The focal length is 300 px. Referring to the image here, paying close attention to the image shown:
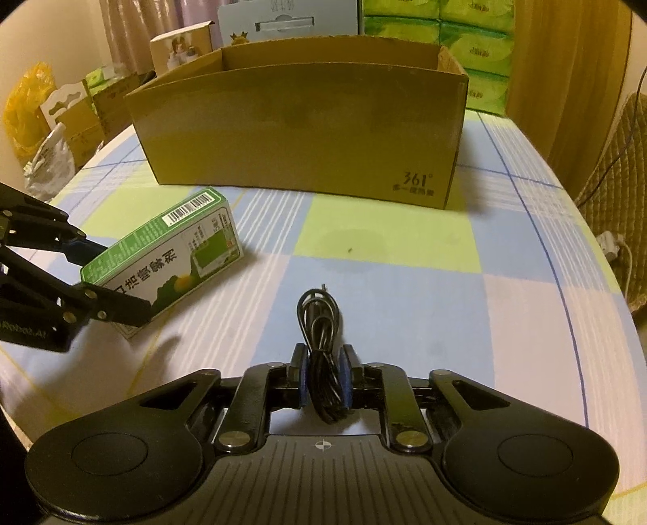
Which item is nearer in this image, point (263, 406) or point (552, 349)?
point (263, 406)

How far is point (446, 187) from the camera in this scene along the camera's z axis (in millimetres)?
241

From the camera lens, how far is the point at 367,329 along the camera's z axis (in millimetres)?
186

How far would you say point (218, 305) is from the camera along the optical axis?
0.20 metres

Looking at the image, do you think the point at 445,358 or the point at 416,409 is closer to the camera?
the point at 416,409

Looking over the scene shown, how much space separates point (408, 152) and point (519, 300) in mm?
146

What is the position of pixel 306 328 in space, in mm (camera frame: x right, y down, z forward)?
(-9, 27, 166)

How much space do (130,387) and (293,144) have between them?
23.3cm

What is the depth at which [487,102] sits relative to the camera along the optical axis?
41.8cm

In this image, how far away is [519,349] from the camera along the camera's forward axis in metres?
0.17

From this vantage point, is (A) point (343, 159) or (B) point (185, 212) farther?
(A) point (343, 159)

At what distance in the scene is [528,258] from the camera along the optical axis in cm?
21.7

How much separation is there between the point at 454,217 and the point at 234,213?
204 millimetres

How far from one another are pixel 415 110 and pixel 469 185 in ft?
0.43

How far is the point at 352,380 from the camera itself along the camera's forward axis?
0.10 metres

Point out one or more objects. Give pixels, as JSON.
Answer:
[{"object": "coiled black cable", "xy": [320, 319]}, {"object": "yellow bag", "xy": [28, 105]}]

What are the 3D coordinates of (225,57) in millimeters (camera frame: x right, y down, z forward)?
(-152, -346, 362)

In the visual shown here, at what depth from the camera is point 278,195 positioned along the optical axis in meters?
0.29
